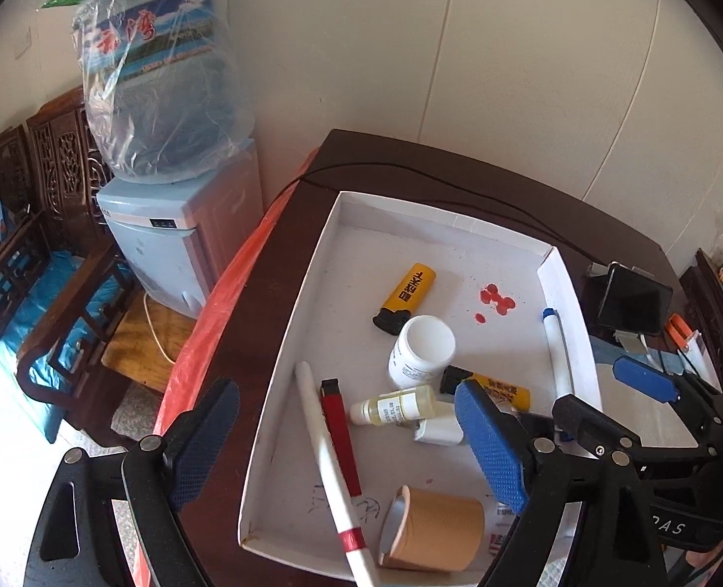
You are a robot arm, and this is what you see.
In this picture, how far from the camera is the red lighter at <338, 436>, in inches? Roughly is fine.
7
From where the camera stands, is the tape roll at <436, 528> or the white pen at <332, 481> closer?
tape roll
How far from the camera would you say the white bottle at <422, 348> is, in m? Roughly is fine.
0.17
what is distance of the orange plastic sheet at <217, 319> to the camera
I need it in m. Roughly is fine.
0.25
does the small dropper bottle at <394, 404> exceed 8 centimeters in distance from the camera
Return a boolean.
true
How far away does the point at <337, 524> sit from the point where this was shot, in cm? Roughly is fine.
12
